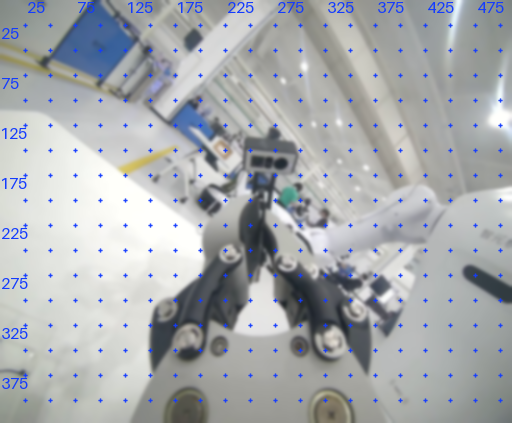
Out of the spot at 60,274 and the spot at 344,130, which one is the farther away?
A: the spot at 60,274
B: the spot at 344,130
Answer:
B
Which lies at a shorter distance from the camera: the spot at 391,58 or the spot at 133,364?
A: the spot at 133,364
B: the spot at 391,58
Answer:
A
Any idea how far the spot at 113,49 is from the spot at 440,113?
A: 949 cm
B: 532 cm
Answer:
B
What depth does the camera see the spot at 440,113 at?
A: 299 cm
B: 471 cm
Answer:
A
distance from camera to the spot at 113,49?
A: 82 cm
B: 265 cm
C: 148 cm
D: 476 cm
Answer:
B
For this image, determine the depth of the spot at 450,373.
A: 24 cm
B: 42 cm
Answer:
A
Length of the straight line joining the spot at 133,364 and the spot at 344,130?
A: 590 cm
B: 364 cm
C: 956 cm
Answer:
A
